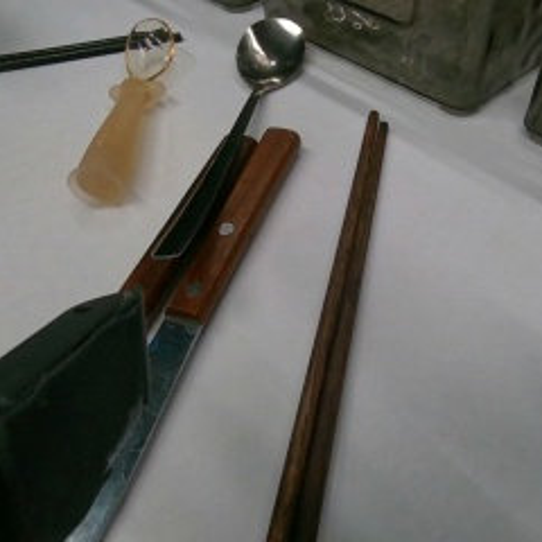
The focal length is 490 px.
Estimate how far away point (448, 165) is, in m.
0.21
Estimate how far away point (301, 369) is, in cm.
14.9
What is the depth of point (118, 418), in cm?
7.3
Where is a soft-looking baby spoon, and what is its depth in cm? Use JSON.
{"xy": [100, 179], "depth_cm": 19.3}
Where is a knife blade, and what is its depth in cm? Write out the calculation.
Position in the image: (220, 251)
Edge pixels: (158, 324), (195, 343)
Span in the image = sqrt((195 - 158)**2 + (343 - 324)**2) = 42 px
True span ~ 1.4 cm
Distance from the camera = focal length * true span / span in the image = 490 * 1.4 / 42 = 16.3 cm
